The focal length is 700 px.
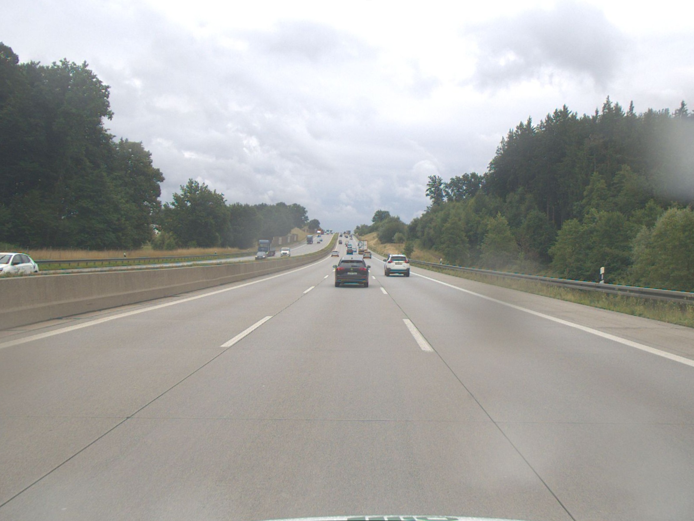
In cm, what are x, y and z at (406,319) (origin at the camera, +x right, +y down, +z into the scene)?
(150, 141, 1769)

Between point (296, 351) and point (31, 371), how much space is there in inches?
159

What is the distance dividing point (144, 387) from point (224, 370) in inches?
54.0

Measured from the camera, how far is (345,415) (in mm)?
6935

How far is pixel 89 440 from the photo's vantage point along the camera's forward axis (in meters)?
5.89

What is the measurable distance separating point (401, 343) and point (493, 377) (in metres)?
3.56

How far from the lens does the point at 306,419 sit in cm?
677

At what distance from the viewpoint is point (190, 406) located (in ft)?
23.6

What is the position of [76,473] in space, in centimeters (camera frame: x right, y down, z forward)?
(-190, 142, 498)

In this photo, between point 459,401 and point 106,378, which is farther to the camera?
point 106,378

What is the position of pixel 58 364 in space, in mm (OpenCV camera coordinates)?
(-4073, 1394, 10022)

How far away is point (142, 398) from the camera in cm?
768

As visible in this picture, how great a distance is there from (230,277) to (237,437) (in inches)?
1359

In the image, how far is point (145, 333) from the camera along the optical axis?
45.8ft

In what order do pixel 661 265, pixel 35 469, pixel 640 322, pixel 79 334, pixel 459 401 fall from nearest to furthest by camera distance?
pixel 35 469 < pixel 459 401 < pixel 79 334 < pixel 640 322 < pixel 661 265

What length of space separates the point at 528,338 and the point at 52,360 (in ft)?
28.2

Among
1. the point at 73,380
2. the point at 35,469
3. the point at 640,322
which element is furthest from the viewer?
the point at 640,322

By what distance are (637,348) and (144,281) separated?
16662 mm

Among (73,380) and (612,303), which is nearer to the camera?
(73,380)

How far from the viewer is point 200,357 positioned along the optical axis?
10740 mm

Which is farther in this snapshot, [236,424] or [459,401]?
[459,401]

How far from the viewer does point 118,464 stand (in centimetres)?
523

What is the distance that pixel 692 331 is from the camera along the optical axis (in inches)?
603
